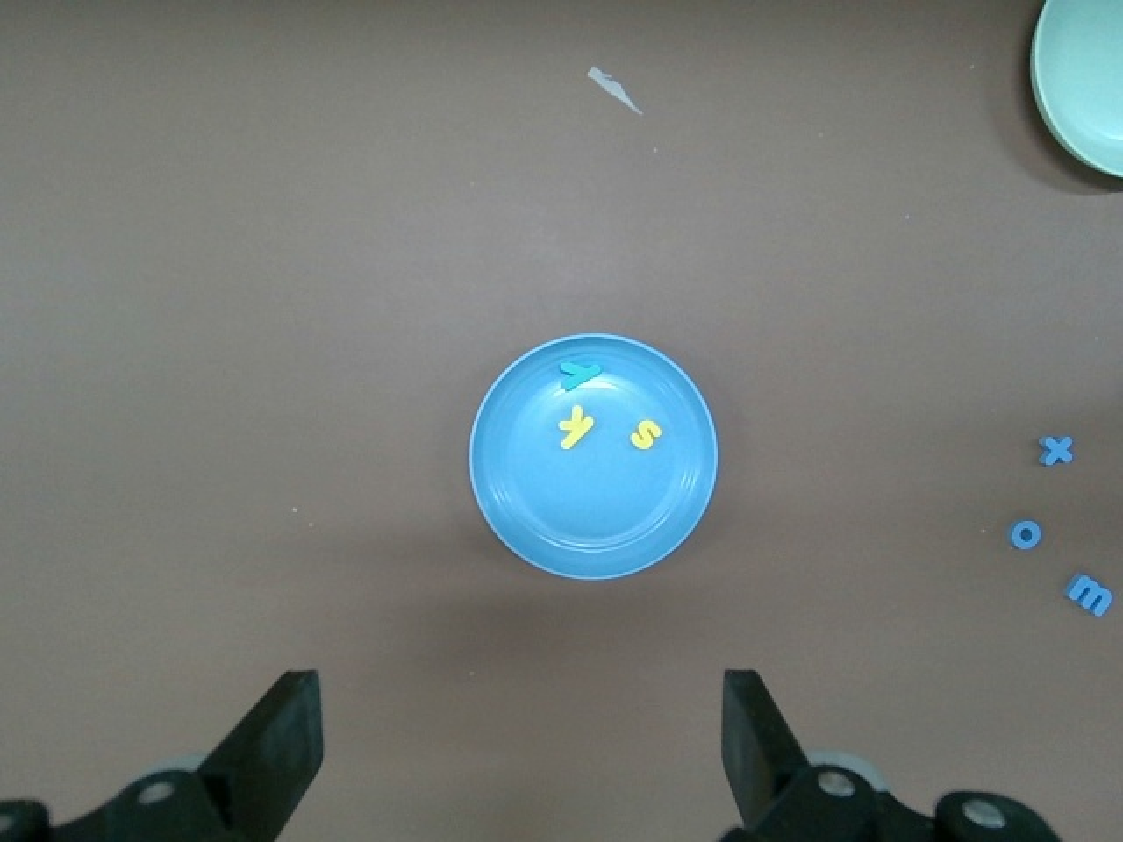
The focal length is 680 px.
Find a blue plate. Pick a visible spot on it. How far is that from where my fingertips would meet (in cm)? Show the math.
Where the fingertips would meet: pixel (524, 685), depth ~ 16.4 cm
Blue plate: pixel (599, 500), depth ~ 56.3 cm
Forward = object depth - fingertip depth = 56.3 - 16.4 = 39.9 cm
Right of the fingertips ~ 3.7 cm
Down from the fingertips ~ -0.3 cm
Total distance = sqrt(forward**2 + right**2 + down**2) = sqrt(39.9**2 + 3.7**2 + (-0.3)**2) = 40.1 cm
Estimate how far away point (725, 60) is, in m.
0.543
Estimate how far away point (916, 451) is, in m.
0.576
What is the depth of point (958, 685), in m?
0.594
